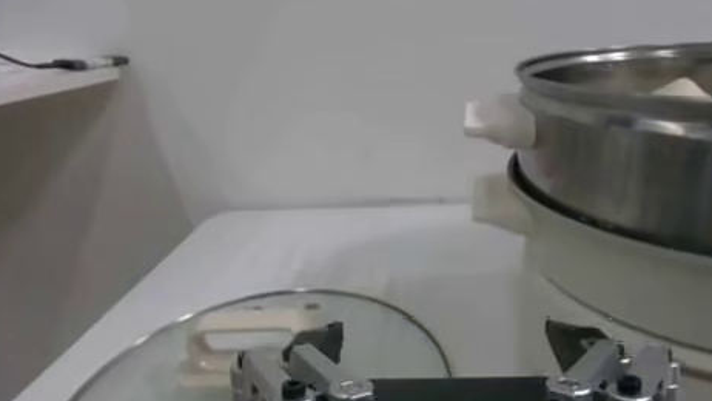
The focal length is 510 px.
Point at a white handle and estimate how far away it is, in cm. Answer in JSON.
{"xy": [498, 121], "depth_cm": 32.2}
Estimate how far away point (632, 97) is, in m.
0.242
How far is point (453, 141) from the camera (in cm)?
70.2
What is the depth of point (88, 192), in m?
0.762
